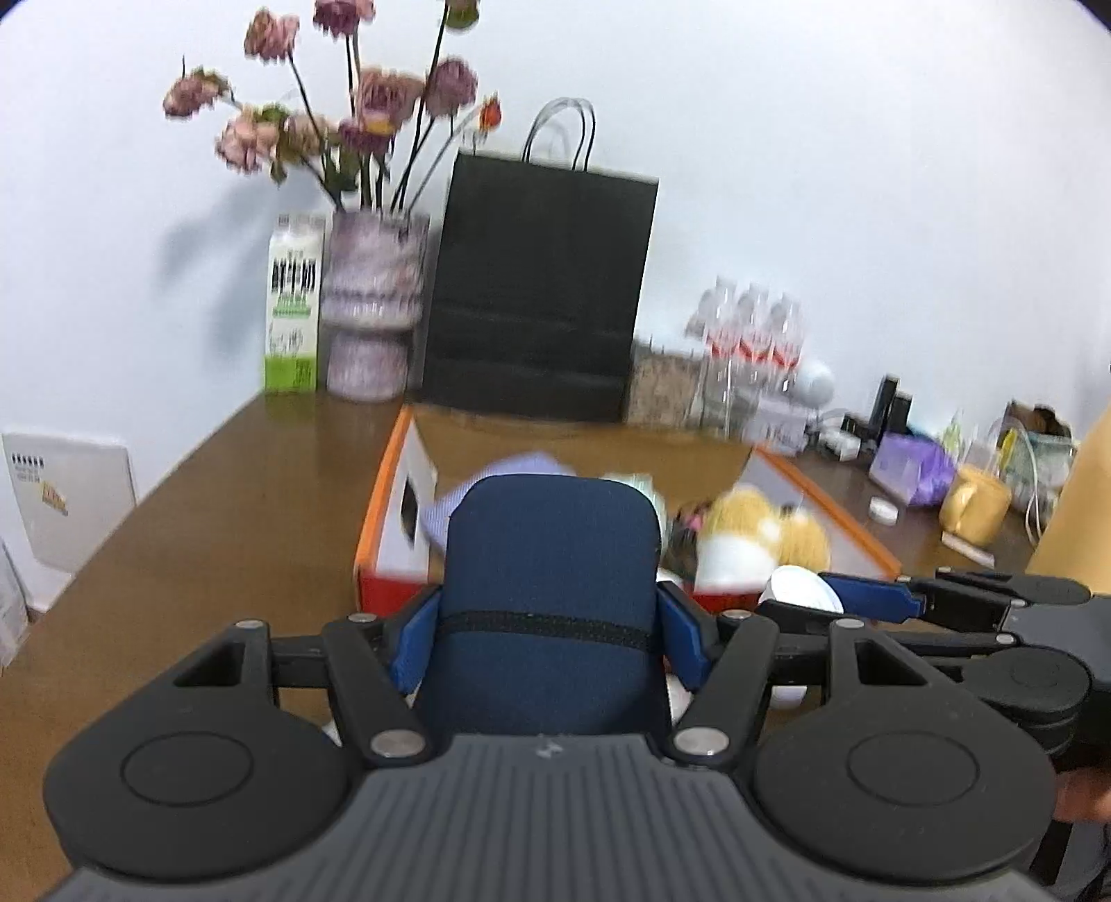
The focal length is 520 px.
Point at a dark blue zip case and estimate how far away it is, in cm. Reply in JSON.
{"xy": [549, 554], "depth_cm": 12.4}
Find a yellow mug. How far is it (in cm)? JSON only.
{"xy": [975, 504], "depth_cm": 50.5}
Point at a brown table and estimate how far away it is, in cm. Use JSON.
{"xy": [230, 499], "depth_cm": 37.5}
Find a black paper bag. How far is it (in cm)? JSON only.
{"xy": [538, 291], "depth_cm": 61.9}
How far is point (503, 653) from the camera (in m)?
0.110
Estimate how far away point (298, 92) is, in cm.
54.0
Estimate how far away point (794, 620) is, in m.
0.193
